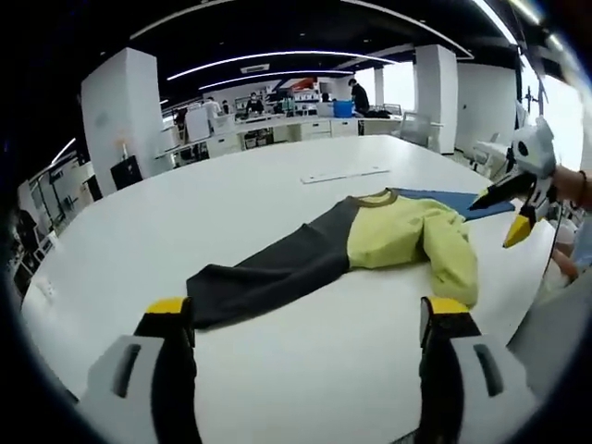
### Checking: how far is the point at <439, 292> from my camera right now? (in millimeters)
210

### I'm checking: the point at <263, 140> further than 3000 mm from the camera? (yes/no)
Yes.

### From this vantage point, how far off is the point at <318, 376>? (in millimeters)
158

### how far past the point at <345, 313> is the point at <321, 66>, depth-wise
(in millimeters)
4765

